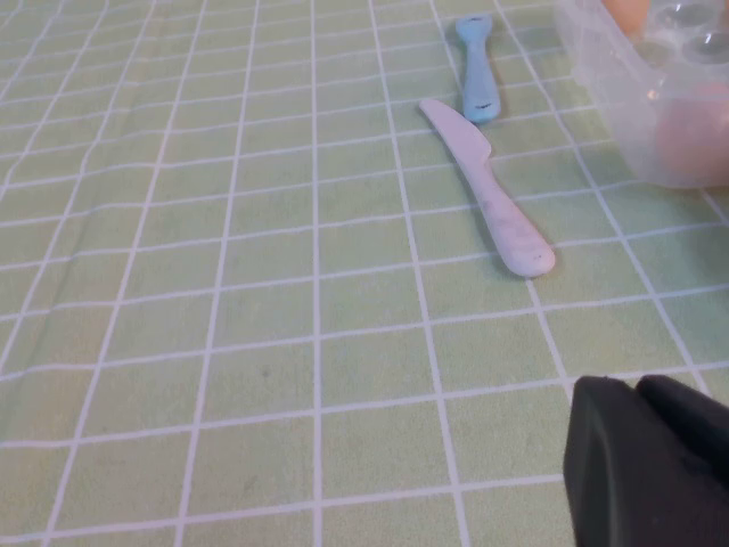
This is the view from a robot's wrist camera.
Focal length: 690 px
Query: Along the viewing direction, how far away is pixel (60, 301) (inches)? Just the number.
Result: 12.6
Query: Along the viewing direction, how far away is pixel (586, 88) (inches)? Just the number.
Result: 15.6
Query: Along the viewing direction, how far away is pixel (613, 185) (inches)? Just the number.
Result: 13.0
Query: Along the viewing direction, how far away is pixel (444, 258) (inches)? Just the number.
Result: 12.1
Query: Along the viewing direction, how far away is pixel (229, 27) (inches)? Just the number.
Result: 21.5
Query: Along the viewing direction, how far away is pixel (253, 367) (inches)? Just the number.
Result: 10.8
